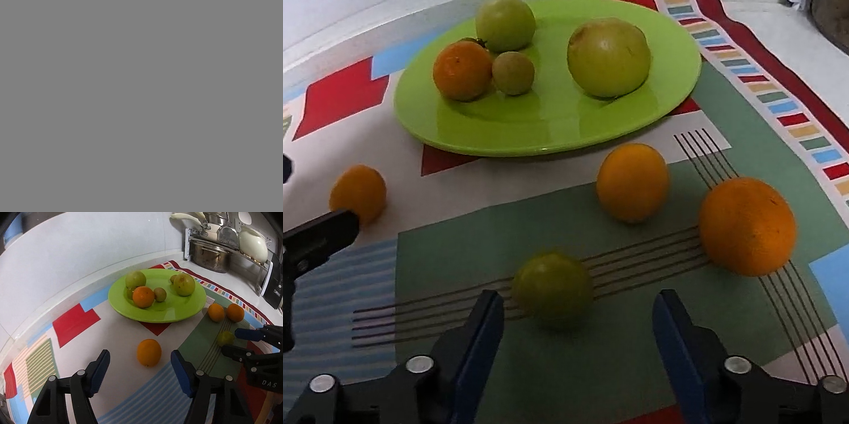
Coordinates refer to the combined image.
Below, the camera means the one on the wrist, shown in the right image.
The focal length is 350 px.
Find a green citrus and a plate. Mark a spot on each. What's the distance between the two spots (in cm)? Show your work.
Green citrus: at (553, 288), depth ≈ 11.7 cm
Plate: at (550, 130), depth ≈ 18.1 cm
Gap in the image plane ≈ 6.7 cm
Depth gap = 18.1 − 11.7 = 6.4 cm
Straight-line distance = √(gap in the image plane² + depth gap²) = √(6.7² + 6.4²) = 9.3 cm
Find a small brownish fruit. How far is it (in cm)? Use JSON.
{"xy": [512, 72], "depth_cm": 20.5}
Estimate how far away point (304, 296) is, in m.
0.14
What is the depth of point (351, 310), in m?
0.14
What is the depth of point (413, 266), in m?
0.15
